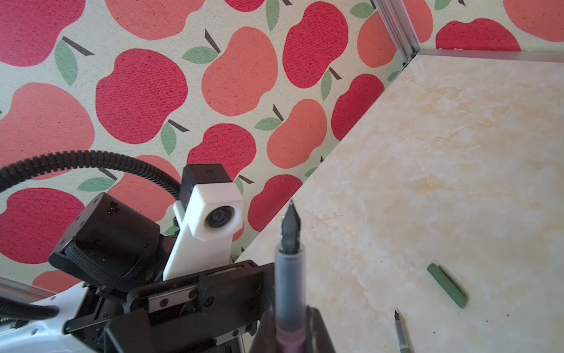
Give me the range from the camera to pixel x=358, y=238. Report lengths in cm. 46.3 cm
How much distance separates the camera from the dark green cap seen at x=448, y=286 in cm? 32.3 cm
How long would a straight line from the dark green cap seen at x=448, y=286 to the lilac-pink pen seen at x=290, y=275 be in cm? 33.4 cm
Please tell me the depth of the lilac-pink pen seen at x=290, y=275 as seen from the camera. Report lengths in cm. 8.4 cm
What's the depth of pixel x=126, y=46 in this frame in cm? 48.2 cm
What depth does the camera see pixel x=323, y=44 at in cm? 61.1 cm
